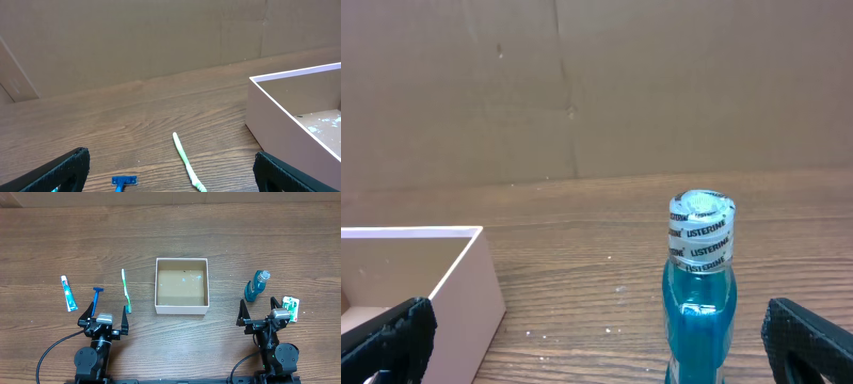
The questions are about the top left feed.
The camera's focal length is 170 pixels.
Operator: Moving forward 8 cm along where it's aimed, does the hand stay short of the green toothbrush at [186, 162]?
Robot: Yes.
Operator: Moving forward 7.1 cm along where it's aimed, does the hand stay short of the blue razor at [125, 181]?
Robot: Yes.
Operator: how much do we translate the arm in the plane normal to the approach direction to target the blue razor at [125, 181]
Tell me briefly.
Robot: That's 6.9 cm left and 16.1 cm down.
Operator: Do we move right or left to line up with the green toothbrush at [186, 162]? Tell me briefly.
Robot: Looks like right.
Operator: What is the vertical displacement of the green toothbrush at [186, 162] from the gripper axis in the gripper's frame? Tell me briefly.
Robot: Should be 14.9 cm down.
